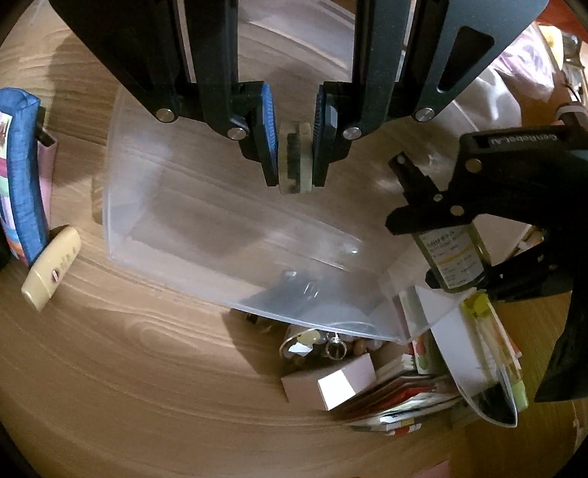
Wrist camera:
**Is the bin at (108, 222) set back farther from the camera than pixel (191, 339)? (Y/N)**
N

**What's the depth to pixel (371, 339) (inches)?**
Roughly 8.6 inches

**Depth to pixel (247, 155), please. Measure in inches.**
Roughly 3.7 inches

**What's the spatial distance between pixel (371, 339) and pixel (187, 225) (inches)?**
Roughly 8.0 inches

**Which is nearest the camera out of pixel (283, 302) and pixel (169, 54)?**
Pixel (169, 54)

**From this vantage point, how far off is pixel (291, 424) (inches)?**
Roughly 7.6 inches

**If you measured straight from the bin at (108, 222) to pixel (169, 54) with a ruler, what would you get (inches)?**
Roughly 3.8 inches

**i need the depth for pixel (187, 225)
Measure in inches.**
Roughly 6.5 inches

